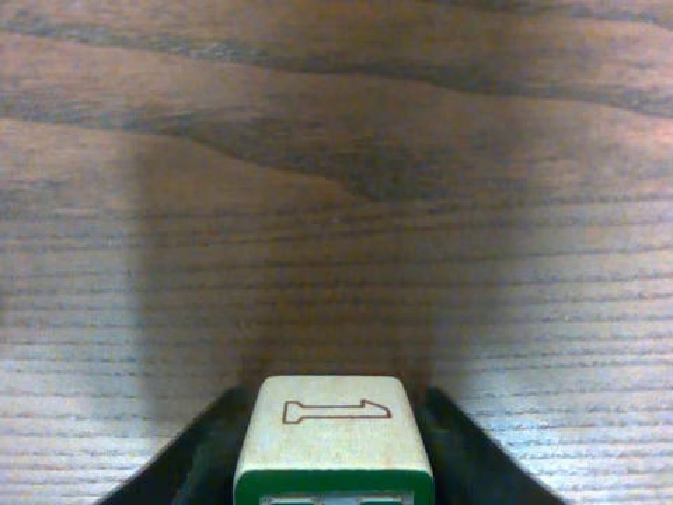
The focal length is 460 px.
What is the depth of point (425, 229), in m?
0.090
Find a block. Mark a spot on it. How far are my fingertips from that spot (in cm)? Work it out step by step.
Where the fingertips would meet: at (323, 414), depth ≈ 9.5 cm
Block: at (332, 450), depth ≈ 6.9 cm
Ahead = object depth − fingertip depth = 6.9 − 9.5 = -2.6 cm
Right of the fingertips ≈ 0.2 cm
Down from the fingertips ≈ -0.4 cm
Total distance = √(ahead² + right² + down²) = √((-2.6)² + 0.2² + (-0.4)²) = 2.6 cm
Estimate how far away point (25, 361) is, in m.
0.094
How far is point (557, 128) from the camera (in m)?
0.087
